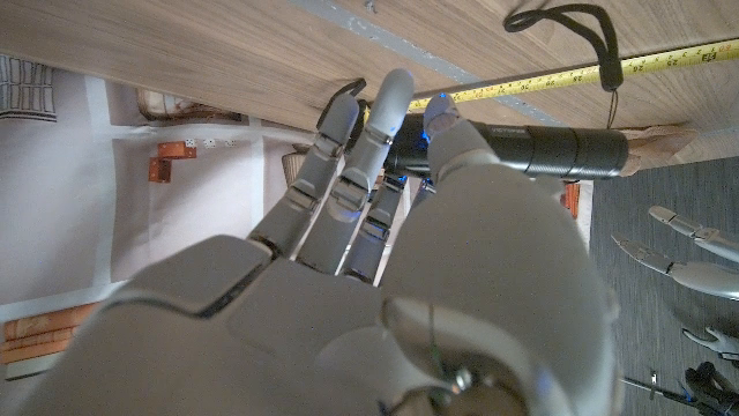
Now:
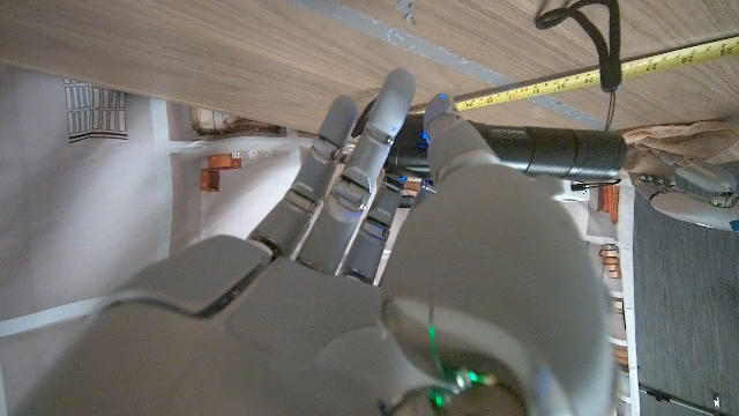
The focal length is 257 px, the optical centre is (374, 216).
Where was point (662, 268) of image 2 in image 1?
[614, 260]
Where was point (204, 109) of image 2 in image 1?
[153, 91]
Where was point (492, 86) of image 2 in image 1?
[458, 83]
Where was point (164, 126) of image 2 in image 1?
[103, 108]
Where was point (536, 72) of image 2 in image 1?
[501, 71]
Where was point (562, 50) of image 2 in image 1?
[525, 51]
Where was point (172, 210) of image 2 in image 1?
[115, 203]
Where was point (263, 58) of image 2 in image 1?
[214, 38]
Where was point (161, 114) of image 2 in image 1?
[99, 95]
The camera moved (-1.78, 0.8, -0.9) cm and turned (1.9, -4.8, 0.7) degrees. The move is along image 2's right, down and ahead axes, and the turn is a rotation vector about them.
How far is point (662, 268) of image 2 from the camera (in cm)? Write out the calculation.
Same point in image 1: (614, 260)
Lens distortion: small
Corrected for the turn = (614, 260) rotated by (-1.9, 4.8, -0.7) degrees = (660, 270)
Parallax in x = 660 - 662 = -2 px, too small to triangulate
Depth by eye ≈ 144.5 cm
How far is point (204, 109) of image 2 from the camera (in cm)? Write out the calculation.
Same point in image 1: (153, 91)
Lens distortion: small, but non-square pixels can throw off triangulation
Depth by eye ≈ 41.0 cm
